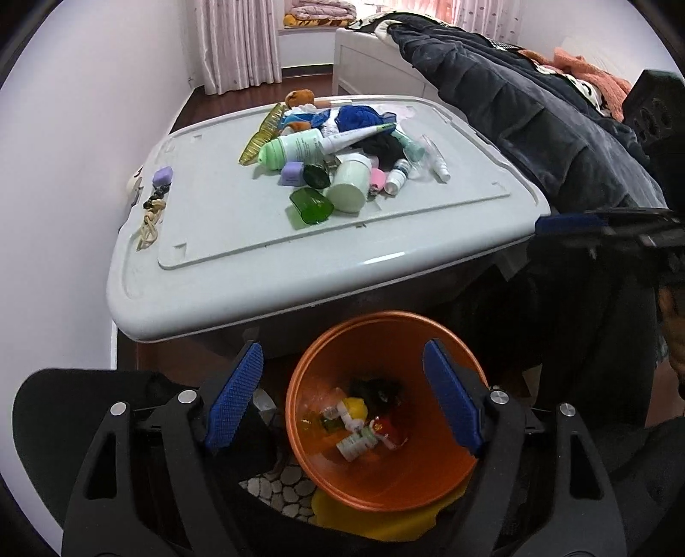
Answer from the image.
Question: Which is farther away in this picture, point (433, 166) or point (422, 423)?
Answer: Point (422, 423)

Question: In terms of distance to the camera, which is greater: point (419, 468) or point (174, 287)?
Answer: Point (419, 468)

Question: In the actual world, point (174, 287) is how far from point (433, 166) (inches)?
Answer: 14.6in

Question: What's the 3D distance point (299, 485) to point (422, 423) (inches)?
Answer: 10.8in

